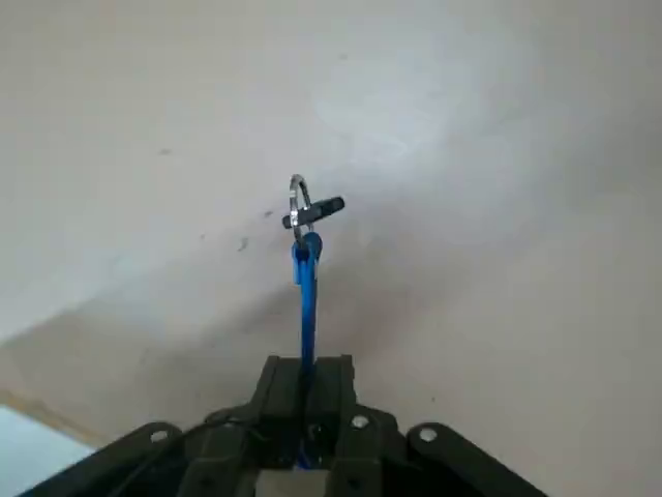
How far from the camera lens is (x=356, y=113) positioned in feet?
1.059

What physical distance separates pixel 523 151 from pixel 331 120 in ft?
0.513

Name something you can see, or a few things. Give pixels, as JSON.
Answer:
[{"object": "key", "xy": [305, 286]}, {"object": "silvery ring", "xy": [298, 200]}]

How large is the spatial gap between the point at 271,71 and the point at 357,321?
0.221 m

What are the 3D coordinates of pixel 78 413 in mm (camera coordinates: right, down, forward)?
(-254, 159, 392)

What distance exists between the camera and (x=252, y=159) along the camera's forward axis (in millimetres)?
335

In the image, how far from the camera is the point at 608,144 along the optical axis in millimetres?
313

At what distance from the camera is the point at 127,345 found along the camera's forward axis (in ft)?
1.231

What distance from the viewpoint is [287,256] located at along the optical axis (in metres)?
0.348

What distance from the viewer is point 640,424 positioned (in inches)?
13.88

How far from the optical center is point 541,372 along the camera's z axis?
1.150 feet

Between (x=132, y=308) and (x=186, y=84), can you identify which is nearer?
(x=186, y=84)

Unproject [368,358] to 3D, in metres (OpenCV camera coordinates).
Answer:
(0.031, 0.095, 0.360)

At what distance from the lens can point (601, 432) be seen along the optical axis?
356mm

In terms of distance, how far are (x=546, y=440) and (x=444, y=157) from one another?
0.272 meters

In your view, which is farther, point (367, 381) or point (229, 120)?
point (367, 381)

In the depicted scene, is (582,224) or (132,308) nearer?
(582,224)

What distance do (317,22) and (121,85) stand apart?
0.171 m
